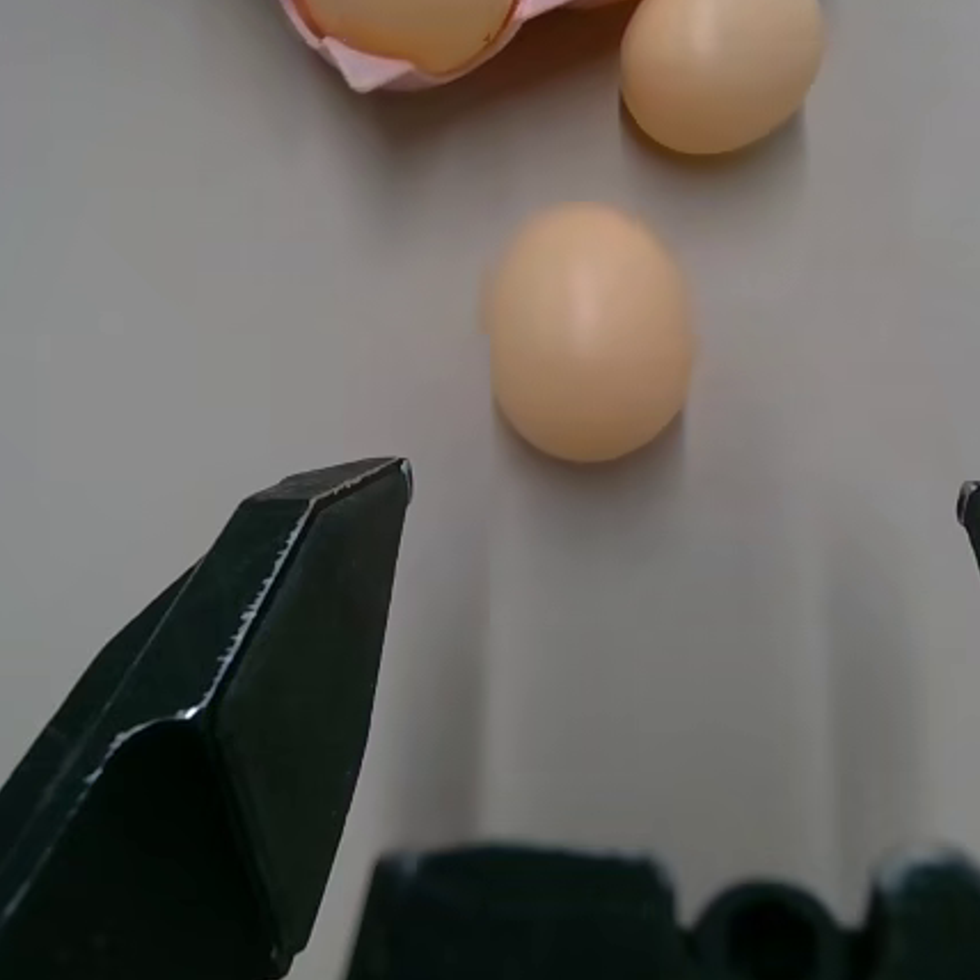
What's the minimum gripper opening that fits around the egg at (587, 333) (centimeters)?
3.6 centimeters
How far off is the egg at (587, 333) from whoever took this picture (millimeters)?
The camera is 152 millimeters from the egg at (587, 333).
